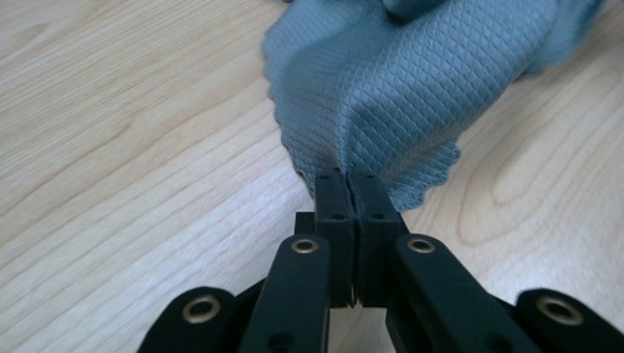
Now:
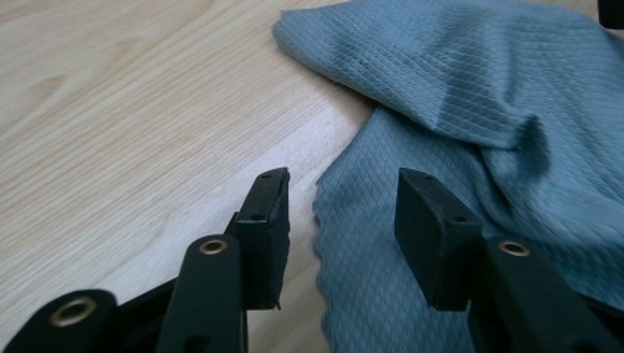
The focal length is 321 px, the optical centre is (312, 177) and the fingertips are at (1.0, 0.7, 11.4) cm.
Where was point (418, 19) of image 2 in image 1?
out of view
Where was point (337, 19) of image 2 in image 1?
out of view
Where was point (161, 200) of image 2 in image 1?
[129, 104]
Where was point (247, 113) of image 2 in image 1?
[207, 41]
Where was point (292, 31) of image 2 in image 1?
out of view
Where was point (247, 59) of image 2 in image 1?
[209, 4]
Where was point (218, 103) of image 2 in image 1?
[182, 35]
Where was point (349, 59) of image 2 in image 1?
out of view
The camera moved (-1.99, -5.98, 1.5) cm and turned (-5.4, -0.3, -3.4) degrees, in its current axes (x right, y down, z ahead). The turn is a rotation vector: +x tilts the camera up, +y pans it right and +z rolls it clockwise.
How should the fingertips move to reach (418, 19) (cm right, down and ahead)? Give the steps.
Match in image 1: out of view, so can't triangulate
Depth by eye ≈ 14.4 cm
Right of the camera = (x - centre x) * depth / focal length = (418 - 312) * 14.4 / 321 = 4.8 cm
Down from the camera = (y - centre y) * depth / focal length = (19 - 177) * 14.4 / 321 = -7.1 cm
From the fingertips = (right, down, depth) - fingertips = (4.8, -7.1, 14.4) - (1.0, 0.7, 11.4) = (3.8, -7.8, 3.0) cm
Between the fingers? no
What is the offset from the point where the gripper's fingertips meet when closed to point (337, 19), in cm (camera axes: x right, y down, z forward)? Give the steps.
Match in image 1: out of view, so can't triangulate
Depth by eye ≈ 14.7 cm
Right of the camera = (x - centre x) * depth / focal length = (337 - 312) * 14.7 / 321 = 1.1 cm
Down from the camera = (y - centre y) * depth / focal length = (19 - 177) * 14.7 / 321 = -7.2 cm
From the fingertips = (right, down, depth) - fingertips = (1.1, -7.2, 14.7) - (1.0, 0.7, 11.4) = (0.1, -7.9, 3.3) cm
Between the fingers? no
